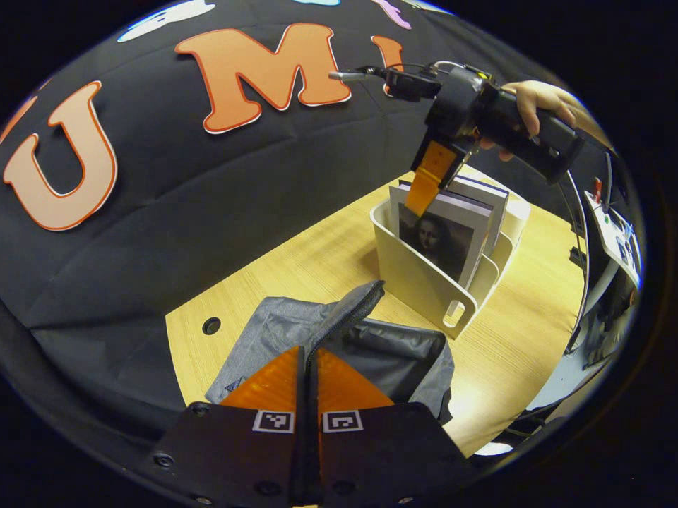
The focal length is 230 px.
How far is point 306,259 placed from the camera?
23.30 inches

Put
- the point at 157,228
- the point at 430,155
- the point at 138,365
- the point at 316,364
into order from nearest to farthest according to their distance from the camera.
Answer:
the point at 316,364, the point at 430,155, the point at 157,228, the point at 138,365

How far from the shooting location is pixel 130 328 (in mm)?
407

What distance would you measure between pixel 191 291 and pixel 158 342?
0.258 meters

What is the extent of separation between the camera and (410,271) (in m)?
0.371

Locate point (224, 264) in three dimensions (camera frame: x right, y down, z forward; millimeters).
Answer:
(-301, 33, 544)

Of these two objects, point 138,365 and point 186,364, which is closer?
point 186,364

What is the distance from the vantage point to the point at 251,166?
0.430 metres

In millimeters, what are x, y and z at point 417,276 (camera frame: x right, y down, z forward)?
(133, 43, 364)

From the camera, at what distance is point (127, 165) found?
0.780ft

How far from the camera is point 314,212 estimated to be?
0.649 meters

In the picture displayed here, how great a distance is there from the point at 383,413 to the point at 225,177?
49.2 centimetres

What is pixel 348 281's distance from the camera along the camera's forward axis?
1.684ft

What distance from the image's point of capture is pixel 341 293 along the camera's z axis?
490 millimetres

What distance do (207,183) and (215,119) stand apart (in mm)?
153

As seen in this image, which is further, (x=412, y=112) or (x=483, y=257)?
(x=412, y=112)

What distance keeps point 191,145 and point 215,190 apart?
12.5 centimetres
